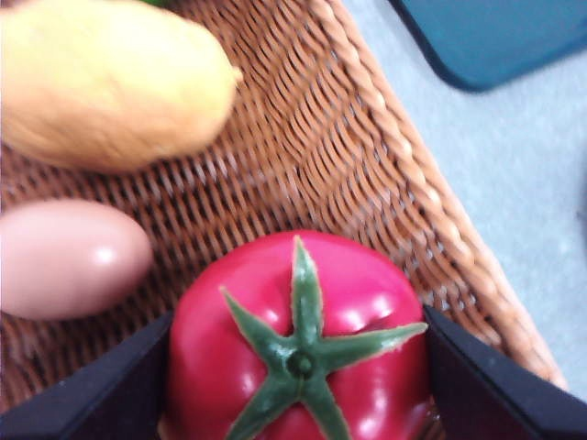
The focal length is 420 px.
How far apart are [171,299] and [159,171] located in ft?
0.19

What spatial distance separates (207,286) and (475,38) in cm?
21.4

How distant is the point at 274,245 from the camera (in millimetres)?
127

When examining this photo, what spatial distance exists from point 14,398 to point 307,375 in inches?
4.74

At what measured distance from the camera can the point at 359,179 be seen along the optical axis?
0.17 metres

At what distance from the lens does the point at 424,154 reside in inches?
5.87

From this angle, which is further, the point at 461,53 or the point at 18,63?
the point at 461,53

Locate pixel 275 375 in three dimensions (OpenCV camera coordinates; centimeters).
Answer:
(-0.6, 3.8, 10.4)

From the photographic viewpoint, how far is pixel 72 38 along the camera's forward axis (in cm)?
14.2

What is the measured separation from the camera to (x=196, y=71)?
6.20 inches

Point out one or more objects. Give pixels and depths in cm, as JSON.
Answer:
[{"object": "wicker basket", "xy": [367, 165], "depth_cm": 16.3}, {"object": "orange-yellow fruit", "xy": [102, 82], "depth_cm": 14.3}, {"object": "red tomato", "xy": [298, 348], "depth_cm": 10.6}]

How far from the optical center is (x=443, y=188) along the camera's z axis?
146 millimetres

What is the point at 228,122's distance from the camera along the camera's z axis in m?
0.21

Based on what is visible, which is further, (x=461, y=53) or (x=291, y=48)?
(x=461, y=53)

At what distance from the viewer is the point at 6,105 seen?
145mm

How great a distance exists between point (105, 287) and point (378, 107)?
0.12 metres

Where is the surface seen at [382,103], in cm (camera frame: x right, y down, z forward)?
(3.0, -4.3, 15.4)

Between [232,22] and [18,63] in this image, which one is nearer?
[18,63]
